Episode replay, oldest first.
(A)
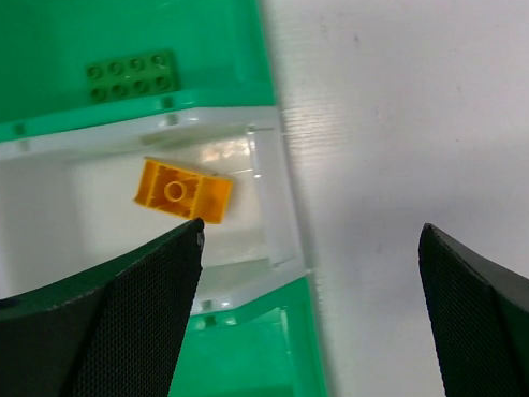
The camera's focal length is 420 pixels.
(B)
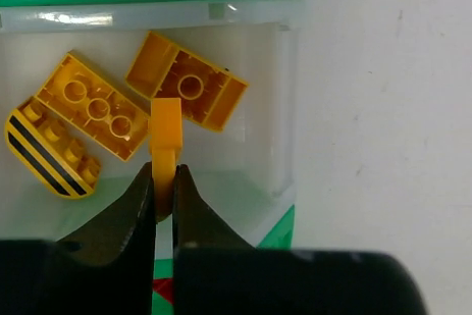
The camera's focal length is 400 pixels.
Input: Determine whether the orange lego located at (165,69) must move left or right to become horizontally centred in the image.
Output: right
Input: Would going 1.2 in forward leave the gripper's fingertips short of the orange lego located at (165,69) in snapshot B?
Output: yep
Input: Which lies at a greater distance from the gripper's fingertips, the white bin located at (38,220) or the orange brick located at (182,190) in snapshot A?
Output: white bin
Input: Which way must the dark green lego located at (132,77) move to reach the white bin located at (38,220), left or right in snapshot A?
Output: left
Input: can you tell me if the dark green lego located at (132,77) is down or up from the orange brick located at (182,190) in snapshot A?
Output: up
